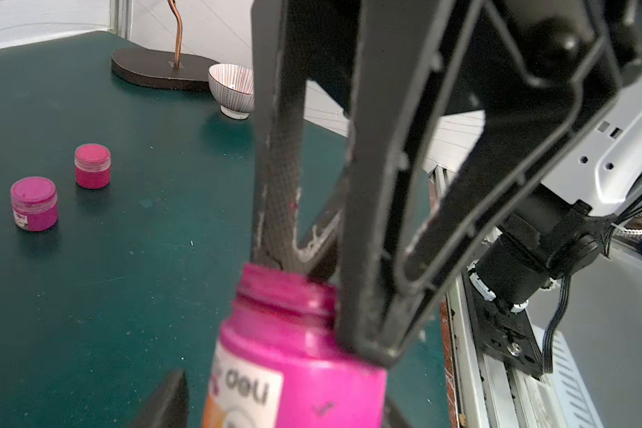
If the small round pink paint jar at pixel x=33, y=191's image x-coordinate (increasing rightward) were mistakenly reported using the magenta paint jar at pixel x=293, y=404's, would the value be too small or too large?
Too large.
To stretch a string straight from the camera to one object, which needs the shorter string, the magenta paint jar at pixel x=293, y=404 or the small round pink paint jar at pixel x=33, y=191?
The magenta paint jar.
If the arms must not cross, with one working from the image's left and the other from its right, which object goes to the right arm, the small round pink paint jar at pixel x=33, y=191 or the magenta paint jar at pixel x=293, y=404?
The magenta paint jar.
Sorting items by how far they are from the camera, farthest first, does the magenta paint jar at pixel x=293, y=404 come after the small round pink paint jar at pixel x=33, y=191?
Yes.
